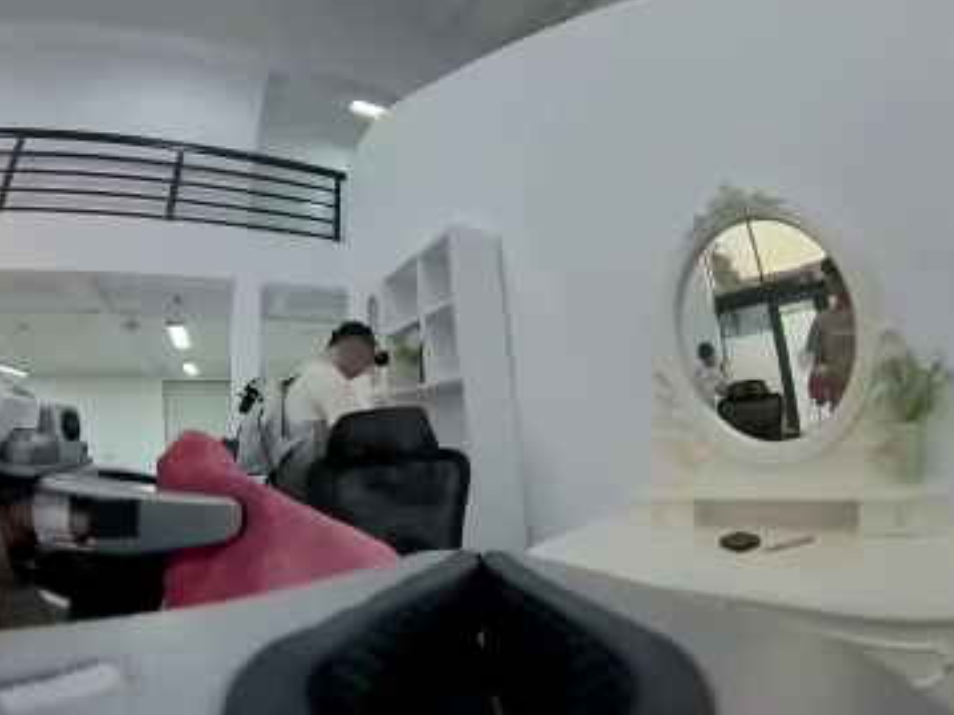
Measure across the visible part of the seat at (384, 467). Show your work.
True size ≈ 48.1 cm
Endpoints: (331, 439), (462, 509)
Size in pixels = sqrt((462 - 331)^2 + (509 - 439)^2) = 149 px
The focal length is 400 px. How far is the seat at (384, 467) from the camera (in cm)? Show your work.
Distance = focal length * true size / size in pixels = 400 * 48.1 / 149 = 129.1 cm
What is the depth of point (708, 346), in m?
1.07
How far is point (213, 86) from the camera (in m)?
3.07
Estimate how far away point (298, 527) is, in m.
0.20
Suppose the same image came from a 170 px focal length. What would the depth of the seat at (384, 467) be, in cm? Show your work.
Distance = focal length * true size / size in pixels = 170 * 48.1 / 149 = 54.9 cm
